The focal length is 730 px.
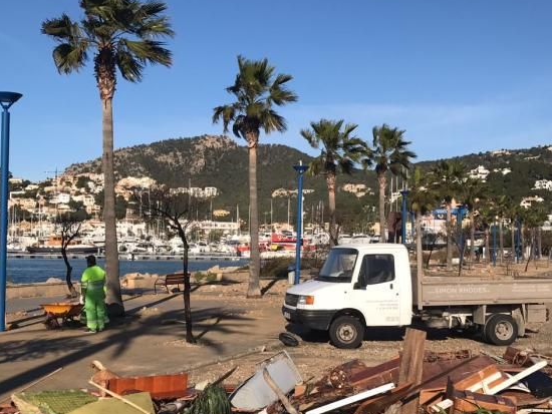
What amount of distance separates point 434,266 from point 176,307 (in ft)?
116

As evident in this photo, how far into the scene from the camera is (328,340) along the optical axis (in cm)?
1598

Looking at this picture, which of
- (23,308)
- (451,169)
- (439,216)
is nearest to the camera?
(23,308)

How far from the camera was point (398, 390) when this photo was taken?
7.40 m

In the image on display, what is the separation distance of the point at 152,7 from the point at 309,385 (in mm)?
13129

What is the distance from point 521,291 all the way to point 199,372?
7.37 metres

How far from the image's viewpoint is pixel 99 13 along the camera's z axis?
1896cm

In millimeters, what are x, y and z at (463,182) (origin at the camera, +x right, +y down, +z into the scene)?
(15244, -1940, 60133)

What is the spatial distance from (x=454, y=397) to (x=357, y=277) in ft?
23.7

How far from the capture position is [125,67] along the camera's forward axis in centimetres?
2004

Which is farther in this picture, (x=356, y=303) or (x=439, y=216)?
(x=439, y=216)

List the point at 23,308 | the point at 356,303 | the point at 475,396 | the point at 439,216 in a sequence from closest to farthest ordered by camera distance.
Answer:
the point at 475,396
the point at 356,303
the point at 23,308
the point at 439,216

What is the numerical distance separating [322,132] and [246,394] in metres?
30.3

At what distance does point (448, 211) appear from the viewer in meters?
56.5

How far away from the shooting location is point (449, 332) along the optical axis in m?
17.6

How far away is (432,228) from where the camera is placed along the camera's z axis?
3160 inches

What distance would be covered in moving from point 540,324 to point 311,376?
34.6 feet

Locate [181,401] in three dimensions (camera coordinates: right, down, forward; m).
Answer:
(-1.13, 2.32, 8.58)

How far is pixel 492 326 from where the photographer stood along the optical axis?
613 inches

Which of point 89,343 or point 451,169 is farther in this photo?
point 451,169

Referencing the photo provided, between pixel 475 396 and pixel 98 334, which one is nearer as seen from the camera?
pixel 475 396

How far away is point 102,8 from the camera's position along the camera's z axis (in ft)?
61.6

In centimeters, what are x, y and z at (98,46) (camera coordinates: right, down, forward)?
(-474, -429, 1964)
